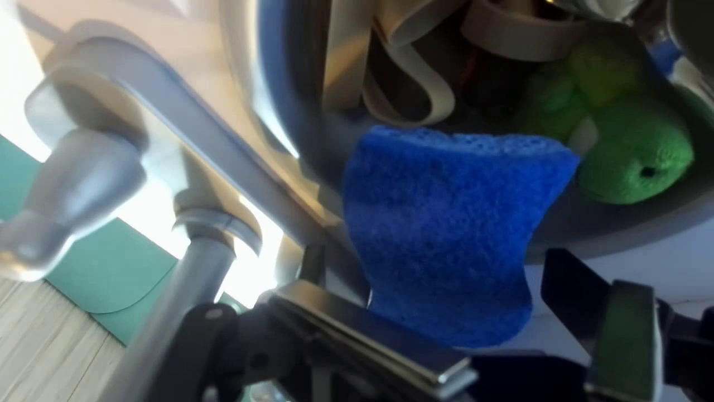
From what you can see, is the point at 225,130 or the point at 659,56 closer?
the point at 659,56

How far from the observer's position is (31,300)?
4.389 feet

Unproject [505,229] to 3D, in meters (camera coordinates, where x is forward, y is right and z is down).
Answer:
(0.123, 0.044, 0.008)

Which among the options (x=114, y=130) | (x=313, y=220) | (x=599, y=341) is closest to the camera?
(x=599, y=341)

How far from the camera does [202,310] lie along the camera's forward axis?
11.2 cm

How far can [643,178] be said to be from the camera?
123mm

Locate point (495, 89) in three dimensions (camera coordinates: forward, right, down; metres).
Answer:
(0.138, 0.046, -0.038)

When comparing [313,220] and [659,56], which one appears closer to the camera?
[659,56]

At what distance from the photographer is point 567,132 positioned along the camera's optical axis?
0.13 m

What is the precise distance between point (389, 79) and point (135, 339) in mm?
121

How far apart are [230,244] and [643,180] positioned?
14.2 centimetres

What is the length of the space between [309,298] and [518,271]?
0.07 meters

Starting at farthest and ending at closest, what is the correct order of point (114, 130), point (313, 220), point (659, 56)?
point (313, 220) > point (114, 130) > point (659, 56)

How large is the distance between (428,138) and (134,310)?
1.71 m

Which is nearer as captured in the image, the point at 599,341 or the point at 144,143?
the point at 599,341

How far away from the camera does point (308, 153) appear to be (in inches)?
5.84

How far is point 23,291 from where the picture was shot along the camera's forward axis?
51.43 inches

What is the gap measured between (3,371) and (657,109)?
5.612 ft

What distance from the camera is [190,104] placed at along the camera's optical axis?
5.29 inches

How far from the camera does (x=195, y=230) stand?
0.16 m

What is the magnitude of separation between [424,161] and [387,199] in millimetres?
19

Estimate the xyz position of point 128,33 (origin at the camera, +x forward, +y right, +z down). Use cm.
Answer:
(12.4, -7.0, -5.1)

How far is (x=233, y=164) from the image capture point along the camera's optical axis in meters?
0.14
